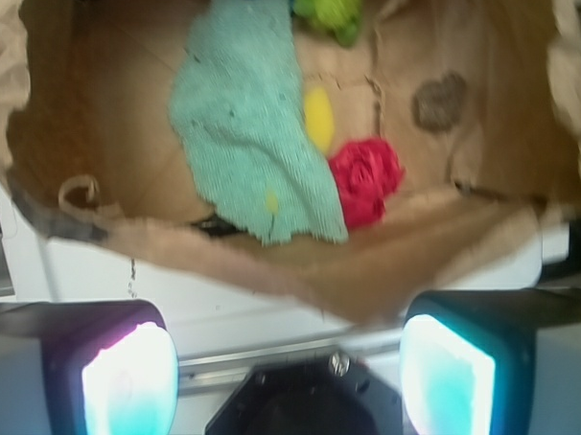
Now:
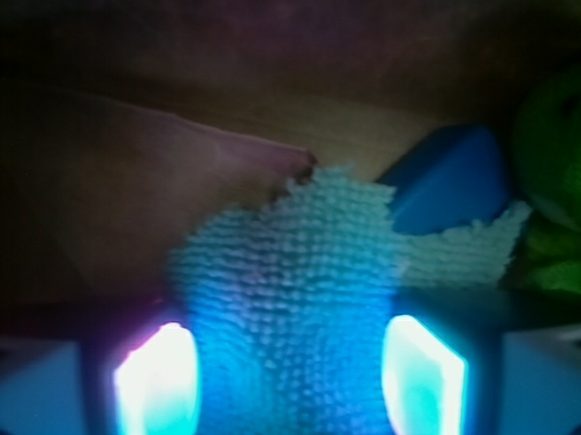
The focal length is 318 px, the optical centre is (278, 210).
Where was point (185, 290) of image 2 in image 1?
[191, 51]
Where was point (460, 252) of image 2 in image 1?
[272, 7]
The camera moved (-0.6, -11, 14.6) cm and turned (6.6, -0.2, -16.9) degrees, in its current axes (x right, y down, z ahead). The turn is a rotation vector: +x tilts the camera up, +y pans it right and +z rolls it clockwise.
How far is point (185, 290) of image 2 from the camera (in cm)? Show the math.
Match in image 1: (191, 51)
Lens distortion: small
Corrected for the turn = (191, 51) rotated by (-6.6, 0.2, 16.9) degrees = (239, 77)
Parallax in y = 77 - 290 = -213 px
Pixels from centre = 77 - 210 = -133 px
Depth = (focal length · move down - pixels from centre · move ahead) / parallax = (318 · (-11) - (-133) · 14.6) / (-213) = (-3498 - (-1941.8)) / (-213) = -1556.2 / (-213) = 7.3 cm
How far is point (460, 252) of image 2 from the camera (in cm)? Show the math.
Match in image 1: (272, 7)
Lens distortion: too large to triangulate
Depth by eye ≈ 6.3 cm
